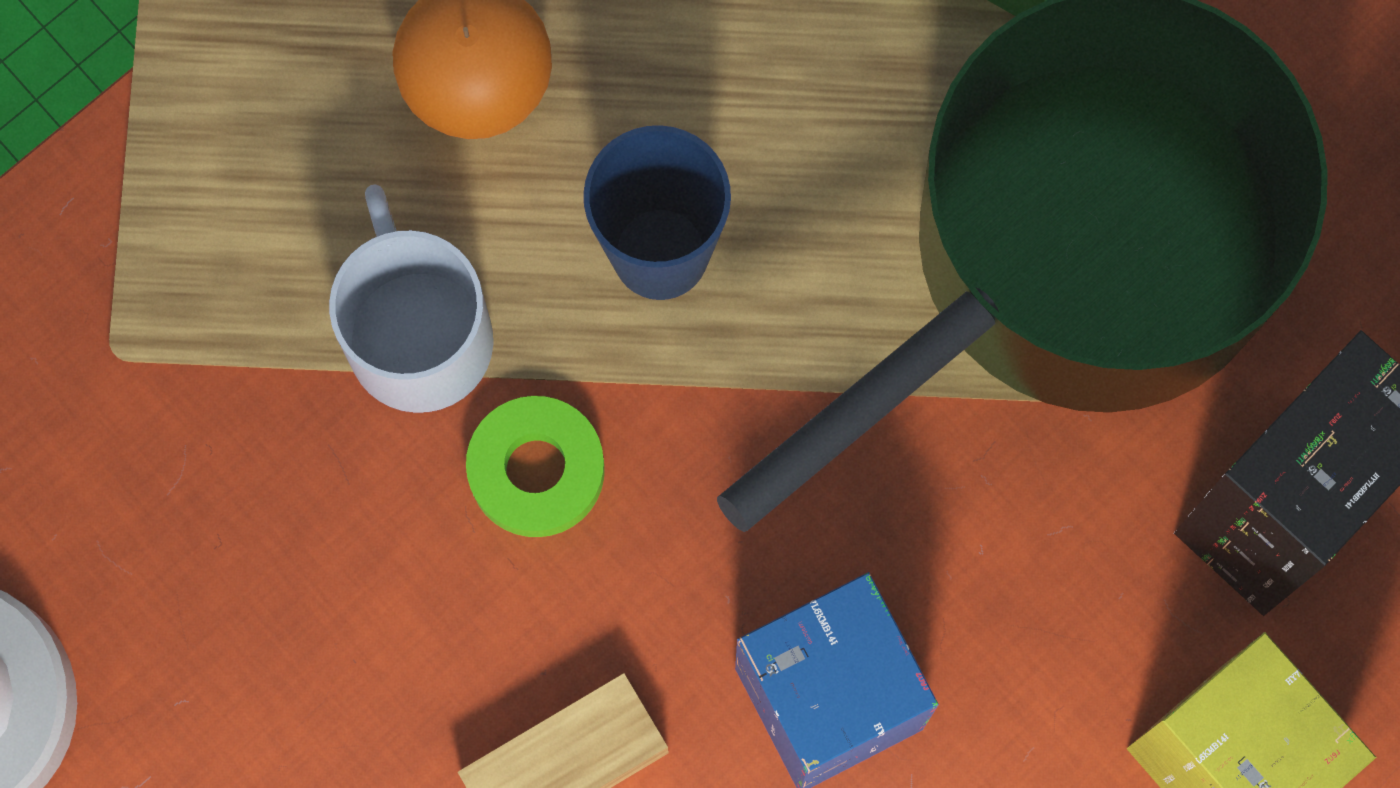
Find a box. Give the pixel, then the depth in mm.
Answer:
(834, 682), 1499 mm

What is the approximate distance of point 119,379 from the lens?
5.421ft

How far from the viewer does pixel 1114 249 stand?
166.0 centimetres

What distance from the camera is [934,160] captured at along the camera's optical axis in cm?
155.5

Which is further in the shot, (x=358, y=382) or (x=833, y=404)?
(x=358, y=382)

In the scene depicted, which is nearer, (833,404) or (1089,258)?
(833,404)

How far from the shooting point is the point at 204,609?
1626 mm

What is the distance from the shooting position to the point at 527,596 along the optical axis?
5.337 ft

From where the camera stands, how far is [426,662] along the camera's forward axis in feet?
5.313

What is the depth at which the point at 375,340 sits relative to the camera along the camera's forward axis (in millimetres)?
1650

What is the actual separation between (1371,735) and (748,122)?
0.462m

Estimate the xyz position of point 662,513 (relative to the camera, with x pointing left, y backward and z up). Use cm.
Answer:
(2.0, -163.6, -6.3)

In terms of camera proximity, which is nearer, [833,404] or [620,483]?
[833,404]

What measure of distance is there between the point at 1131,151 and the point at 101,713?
0.622 m

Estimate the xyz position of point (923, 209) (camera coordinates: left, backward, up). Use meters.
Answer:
(-0.116, -1.607, 0.096)

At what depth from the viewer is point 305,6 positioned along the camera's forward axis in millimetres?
1694

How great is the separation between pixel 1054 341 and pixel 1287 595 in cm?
19.2

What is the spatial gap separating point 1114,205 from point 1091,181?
0.018 metres
